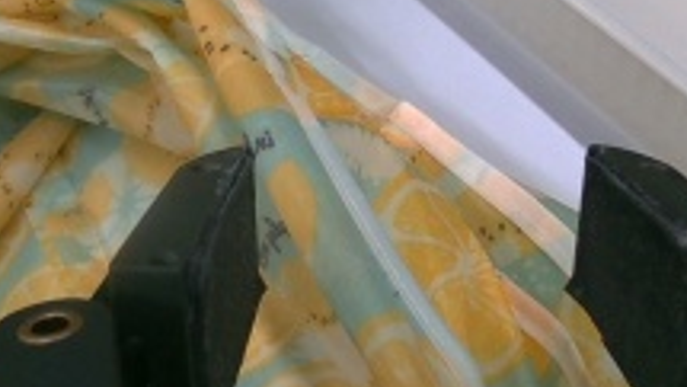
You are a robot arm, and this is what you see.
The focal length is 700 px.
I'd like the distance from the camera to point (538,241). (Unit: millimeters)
152 mm.
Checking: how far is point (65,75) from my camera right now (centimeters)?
22.1 cm.
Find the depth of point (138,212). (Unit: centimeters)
22.5 cm.
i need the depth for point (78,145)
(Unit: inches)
9.6 in.
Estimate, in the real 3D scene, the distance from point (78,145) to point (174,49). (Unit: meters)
0.089 m.
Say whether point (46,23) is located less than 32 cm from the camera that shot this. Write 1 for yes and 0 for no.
1
